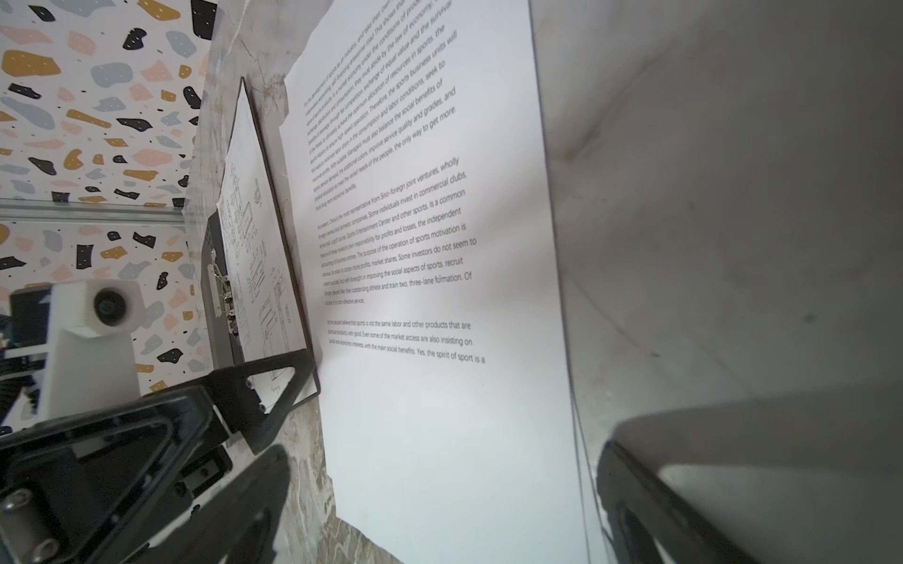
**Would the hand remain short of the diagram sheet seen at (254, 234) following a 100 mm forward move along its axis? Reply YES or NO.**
YES

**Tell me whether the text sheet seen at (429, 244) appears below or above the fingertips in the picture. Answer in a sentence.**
In the picture, the text sheet seen at (429, 244) is above the fingertips.

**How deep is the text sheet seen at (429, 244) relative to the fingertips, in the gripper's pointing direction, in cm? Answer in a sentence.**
Measured along the approach axis, the fingertips are short of the text sheet seen at (429, 244) by 7.5 cm.

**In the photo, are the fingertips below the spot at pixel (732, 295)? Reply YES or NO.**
YES.

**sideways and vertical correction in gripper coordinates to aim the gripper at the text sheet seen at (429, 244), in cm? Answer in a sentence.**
Aligning the claw with the text sheet seen at (429, 244) in the tool frame takes 0.6 cm left and 3.5 cm up.

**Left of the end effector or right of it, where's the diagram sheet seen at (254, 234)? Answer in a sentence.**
The side of the gripper that the diagram sheet seen at (254, 234) is on is the left.

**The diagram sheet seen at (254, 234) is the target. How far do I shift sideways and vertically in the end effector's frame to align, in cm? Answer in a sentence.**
The alignment correction needed for the diagram sheet seen at (254, 234) in gripper coordinates is 20.0 cm left and 2.4 cm down.

